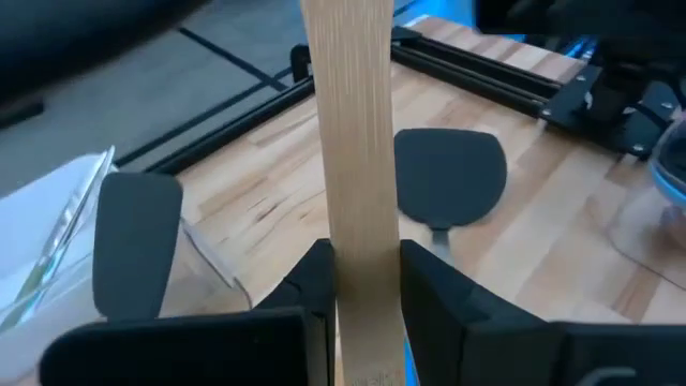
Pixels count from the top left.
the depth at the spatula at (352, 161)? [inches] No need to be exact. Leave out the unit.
4
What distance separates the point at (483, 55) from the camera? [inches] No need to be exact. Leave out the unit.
23
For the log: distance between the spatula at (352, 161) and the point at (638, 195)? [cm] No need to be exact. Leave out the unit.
44
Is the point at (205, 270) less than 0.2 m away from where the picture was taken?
No
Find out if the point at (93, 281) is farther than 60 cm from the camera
No
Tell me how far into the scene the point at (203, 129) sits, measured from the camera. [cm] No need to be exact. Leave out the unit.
200
